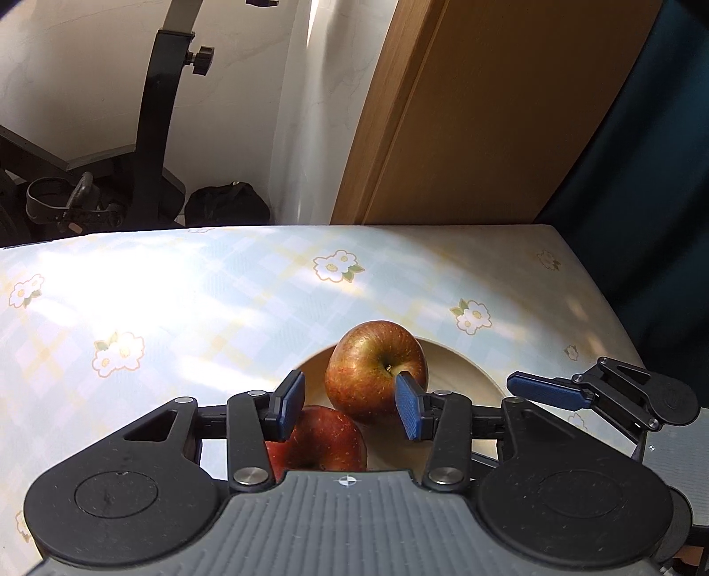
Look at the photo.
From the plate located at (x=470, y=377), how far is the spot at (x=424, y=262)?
Roughly 156 mm in a straight line.
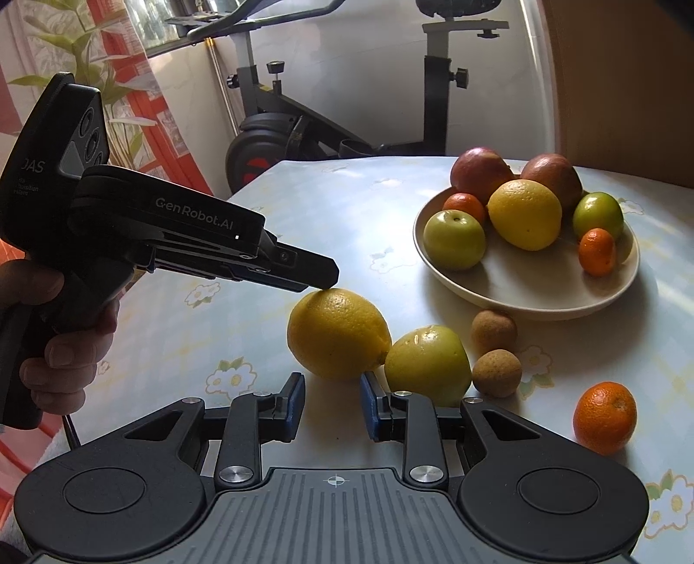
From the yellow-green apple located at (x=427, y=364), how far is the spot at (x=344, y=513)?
Roughly 91 mm in a straight line.
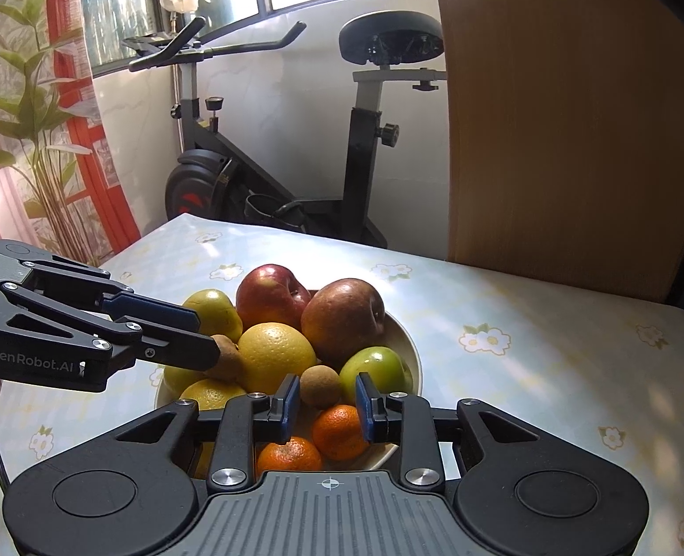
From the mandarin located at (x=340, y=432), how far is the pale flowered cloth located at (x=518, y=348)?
Roughly 170 mm in a straight line.
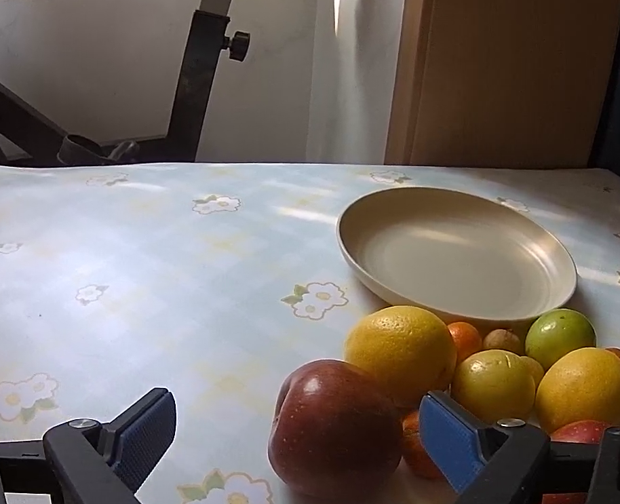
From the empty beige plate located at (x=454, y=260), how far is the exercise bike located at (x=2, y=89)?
Roughly 824 mm in a straight line.
